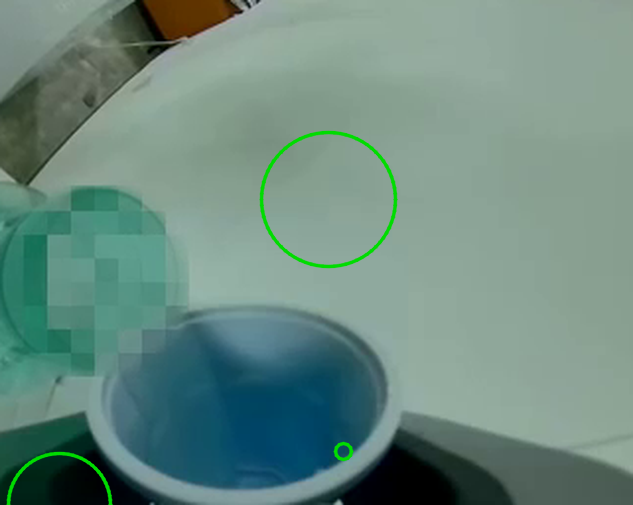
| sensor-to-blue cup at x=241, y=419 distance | 0.095 m |
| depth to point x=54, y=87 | 0.819 m |
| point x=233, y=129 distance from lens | 0.382 m |
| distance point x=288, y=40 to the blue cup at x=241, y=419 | 0.759 m |
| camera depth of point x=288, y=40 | 0.615 m |
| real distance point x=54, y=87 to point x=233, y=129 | 1.144 m |
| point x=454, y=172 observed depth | 0.229 m |
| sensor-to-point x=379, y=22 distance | 0.539 m |
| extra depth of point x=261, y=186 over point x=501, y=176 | 0.063 m |
